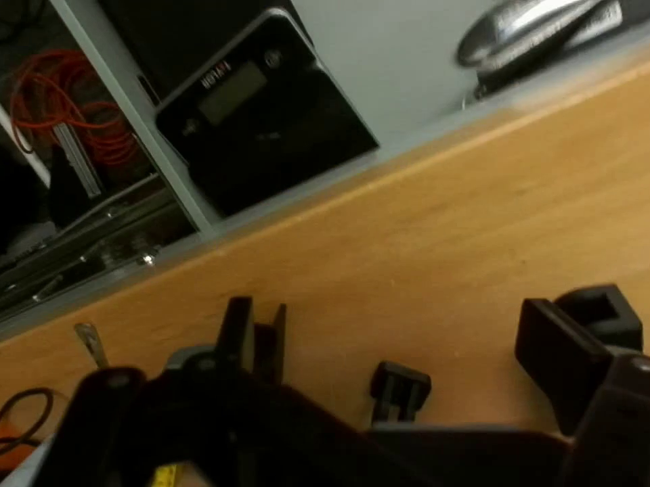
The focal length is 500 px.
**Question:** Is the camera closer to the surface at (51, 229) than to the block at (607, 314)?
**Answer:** No.

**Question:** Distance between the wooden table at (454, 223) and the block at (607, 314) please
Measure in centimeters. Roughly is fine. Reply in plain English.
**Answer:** The estimated distance from the block at (607, 314) to the wooden table at (454, 223) is 10 centimeters.

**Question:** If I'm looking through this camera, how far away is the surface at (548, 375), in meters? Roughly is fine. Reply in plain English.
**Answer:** The surface at (548, 375) is at a depth of 0.15 meters.

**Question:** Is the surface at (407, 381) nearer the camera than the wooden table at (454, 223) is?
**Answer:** No.

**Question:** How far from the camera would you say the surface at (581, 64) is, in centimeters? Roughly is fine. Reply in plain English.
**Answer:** The camera is separated from the surface at (581, 64) by 31 centimeters.

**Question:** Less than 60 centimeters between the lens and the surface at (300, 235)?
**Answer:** Yes.

